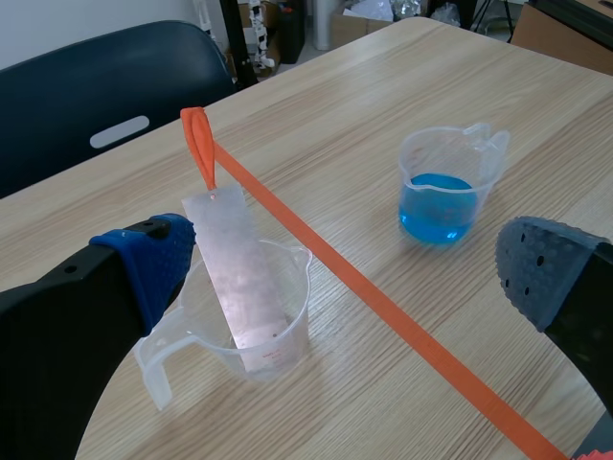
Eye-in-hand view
How far back from the lens is the silvery metal strip seen at (238, 280) (centimeters)?
29.1 cm.
is point (81, 24) more distant from the lens than point (482, 418)
(yes/no)
Yes.
For this image, determine the depth of point (86, 138). (in centimeters)
65.3 cm.
Depth check: which is nearer the camera, point (246, 104) or point (297, 436)?
Point (297, 436).
